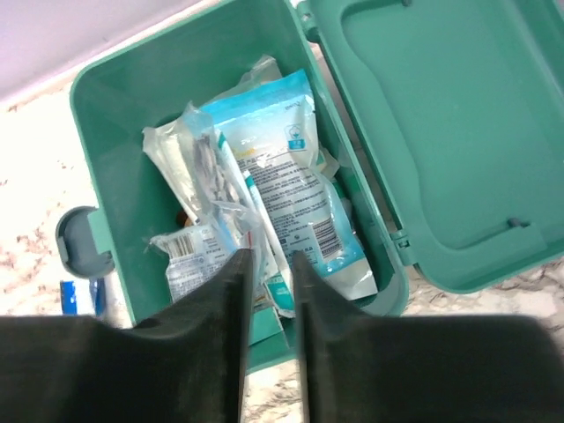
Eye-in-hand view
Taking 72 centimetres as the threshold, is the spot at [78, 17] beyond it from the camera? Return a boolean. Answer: false
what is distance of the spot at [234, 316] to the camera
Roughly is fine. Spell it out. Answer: eleven centimetres
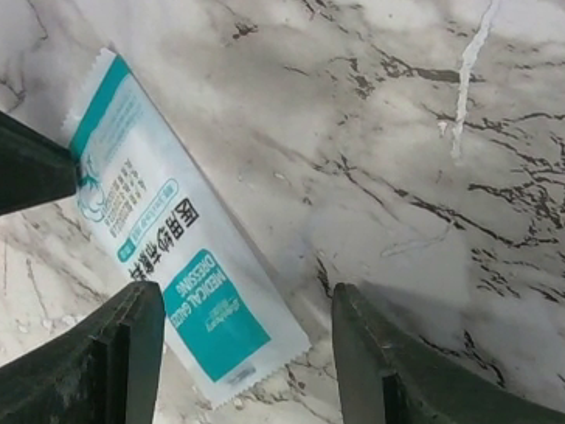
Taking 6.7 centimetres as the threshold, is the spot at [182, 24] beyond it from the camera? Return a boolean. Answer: true
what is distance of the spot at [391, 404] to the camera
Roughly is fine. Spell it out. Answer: eight centimetres
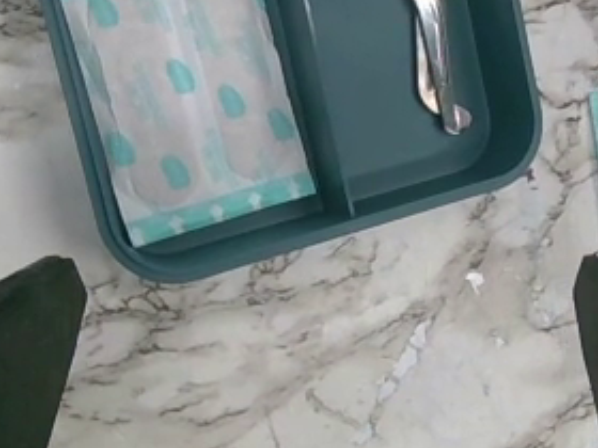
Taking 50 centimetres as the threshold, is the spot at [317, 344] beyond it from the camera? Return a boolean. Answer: false
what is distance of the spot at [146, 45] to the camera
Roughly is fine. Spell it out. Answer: twenty-seven centimetres
